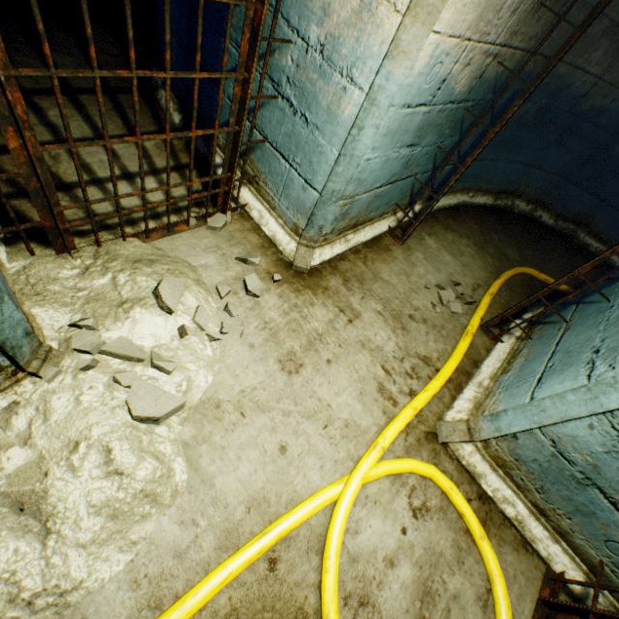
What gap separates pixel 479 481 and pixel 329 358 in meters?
1.28

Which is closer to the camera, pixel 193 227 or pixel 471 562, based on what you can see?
pixel 471 562

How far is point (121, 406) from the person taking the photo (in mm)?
1490

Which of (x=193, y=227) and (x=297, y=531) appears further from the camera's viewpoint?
(x=193, y=227)

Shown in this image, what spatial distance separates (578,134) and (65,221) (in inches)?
208

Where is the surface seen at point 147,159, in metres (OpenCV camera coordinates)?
(-1.35, -1.25, 2.60)

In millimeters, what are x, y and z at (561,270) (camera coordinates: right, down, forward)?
(3425, -530, 4224)

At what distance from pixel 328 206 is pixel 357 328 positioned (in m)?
0.95

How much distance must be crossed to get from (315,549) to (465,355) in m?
1.93

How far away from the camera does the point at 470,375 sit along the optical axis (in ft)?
8.58

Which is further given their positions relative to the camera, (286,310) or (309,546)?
(286,310)

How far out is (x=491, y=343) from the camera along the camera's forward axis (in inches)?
115

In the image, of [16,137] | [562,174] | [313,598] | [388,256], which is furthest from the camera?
[562,174]

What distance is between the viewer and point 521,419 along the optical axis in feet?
5.98

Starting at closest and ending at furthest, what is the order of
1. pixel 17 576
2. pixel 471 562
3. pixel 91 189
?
1. pixel 17 576
2. pixel 471 562
3. pixel 91 189

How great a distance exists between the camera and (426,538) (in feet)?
5.98

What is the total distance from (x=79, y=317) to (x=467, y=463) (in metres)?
2.56

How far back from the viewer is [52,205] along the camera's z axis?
5.03ft

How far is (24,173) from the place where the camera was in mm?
1395

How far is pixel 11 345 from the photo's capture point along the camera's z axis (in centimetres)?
125

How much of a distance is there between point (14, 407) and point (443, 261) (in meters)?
3.50

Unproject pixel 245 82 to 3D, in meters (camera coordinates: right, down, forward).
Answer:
(-0.36, -1.27, 1.74)

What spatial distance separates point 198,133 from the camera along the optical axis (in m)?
1.77
